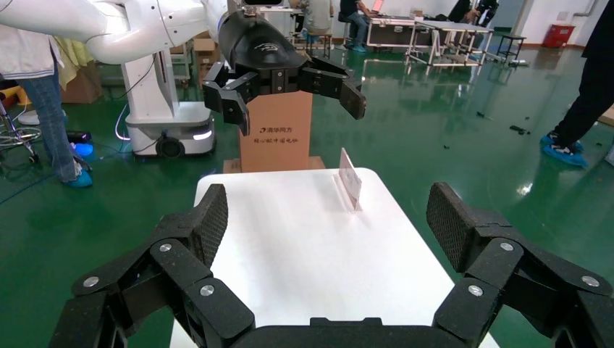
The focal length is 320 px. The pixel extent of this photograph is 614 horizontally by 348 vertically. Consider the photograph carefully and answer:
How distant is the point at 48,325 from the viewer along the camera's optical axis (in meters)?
1.190

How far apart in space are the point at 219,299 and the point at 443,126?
126.76 inches

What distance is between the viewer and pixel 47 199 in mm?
1822

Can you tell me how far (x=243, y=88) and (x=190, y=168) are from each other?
6.412 feet

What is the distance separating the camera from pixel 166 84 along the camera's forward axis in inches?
80.81

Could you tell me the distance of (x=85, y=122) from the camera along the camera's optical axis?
272.1cm

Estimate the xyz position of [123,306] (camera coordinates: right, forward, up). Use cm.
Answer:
(-5.3, 8.9, -3.7)

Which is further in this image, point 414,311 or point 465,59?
point 465,59

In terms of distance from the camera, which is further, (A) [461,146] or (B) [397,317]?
(A) [461,146]

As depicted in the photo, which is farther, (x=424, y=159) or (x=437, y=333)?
(x=424, y=159)

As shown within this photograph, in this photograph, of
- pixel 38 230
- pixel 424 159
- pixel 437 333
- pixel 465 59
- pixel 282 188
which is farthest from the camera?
pixel 465 59

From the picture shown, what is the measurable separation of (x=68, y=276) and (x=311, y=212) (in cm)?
123.7

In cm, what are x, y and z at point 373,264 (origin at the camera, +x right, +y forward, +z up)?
(14.3, 69.7, -19.3)

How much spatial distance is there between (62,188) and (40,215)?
0.261 m

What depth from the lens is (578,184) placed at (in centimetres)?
222.2

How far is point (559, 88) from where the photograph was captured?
3.981m

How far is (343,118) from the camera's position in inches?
123.28

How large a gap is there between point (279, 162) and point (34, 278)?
1233 millimetres

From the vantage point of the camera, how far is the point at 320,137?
2.782 meters

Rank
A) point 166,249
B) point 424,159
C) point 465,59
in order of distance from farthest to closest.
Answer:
point 465,59 → point 424,159 → point 166,249

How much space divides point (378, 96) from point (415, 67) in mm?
1509

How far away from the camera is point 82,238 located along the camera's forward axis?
1558 mm

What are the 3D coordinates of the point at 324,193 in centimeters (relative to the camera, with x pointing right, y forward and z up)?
(4.3, 91.6, -4.5)
